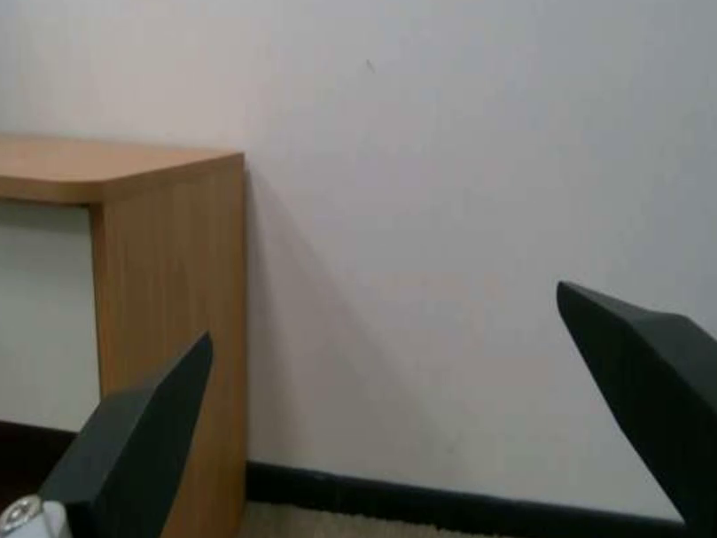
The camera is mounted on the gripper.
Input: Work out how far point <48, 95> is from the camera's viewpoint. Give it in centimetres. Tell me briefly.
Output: The camera is 63.8cm from point <48, 95>.
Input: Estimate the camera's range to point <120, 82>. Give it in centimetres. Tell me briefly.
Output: Roughly 62.6cm from the viewpoint.
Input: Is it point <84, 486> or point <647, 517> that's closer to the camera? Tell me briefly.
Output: Should be point <84, 486>.
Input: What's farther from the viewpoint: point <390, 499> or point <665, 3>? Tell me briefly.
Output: Point <390, 499> is the farther one.
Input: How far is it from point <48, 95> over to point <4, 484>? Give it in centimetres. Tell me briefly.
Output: My estimate is 43.0cm.
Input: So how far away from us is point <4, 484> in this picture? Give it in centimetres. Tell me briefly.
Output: 61.9cm, roughly.
